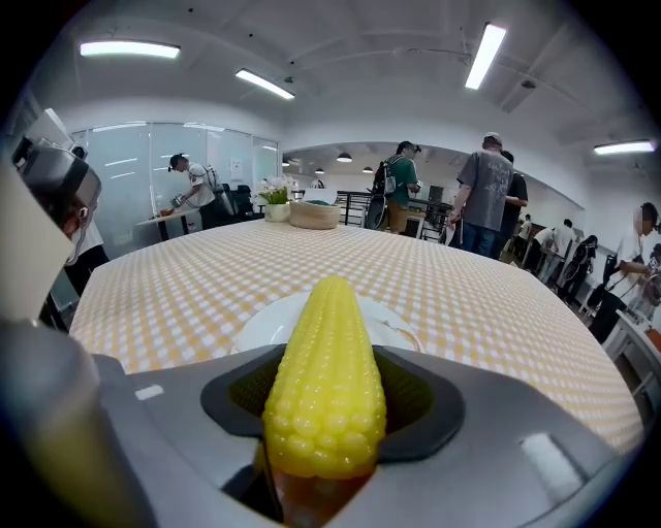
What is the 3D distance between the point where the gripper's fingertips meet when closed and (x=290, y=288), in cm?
11.9

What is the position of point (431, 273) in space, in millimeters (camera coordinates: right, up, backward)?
(205, -13, -286)

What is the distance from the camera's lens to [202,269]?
0.234m

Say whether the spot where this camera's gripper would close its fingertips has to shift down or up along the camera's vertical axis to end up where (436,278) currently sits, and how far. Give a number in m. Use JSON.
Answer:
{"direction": "up", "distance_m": 0.030}

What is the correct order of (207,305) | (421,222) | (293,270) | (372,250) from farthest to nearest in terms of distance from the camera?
(421,222) → (372,250) → (293,270) → (207,305)

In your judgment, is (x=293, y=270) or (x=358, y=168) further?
(x=358, y=168)

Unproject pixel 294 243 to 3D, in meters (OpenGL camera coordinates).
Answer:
(-0.093, 0.061, -0.394)

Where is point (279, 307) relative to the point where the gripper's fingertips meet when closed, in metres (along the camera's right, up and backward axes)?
(-0.049, 0.009, -0.054)

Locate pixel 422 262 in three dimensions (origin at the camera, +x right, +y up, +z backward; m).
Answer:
(0.217, 0.011, -0.334)

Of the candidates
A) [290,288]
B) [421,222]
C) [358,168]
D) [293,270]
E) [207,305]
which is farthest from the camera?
[358,168]

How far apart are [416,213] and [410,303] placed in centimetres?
242.9

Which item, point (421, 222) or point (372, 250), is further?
point (421, 222)

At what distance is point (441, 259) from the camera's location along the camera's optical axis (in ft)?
1.201

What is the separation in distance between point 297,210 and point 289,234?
130 mm

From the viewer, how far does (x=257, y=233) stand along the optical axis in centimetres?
47.3

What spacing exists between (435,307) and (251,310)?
236 millimetres

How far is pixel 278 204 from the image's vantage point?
24.93 inches

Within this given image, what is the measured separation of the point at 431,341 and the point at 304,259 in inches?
9.86

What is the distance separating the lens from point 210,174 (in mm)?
1631

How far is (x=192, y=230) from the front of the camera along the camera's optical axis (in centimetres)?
217.2

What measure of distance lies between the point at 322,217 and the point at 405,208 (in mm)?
1555

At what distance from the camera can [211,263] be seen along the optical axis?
10.16 inches

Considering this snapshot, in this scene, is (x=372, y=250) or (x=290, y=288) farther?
(x=372, y=250)

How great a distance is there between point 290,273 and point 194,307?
145 millimetres

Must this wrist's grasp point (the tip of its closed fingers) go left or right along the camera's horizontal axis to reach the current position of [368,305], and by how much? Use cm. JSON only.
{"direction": "right", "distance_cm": 5.0}

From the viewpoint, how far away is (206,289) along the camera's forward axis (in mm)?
186

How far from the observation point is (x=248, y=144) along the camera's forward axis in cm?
283.4
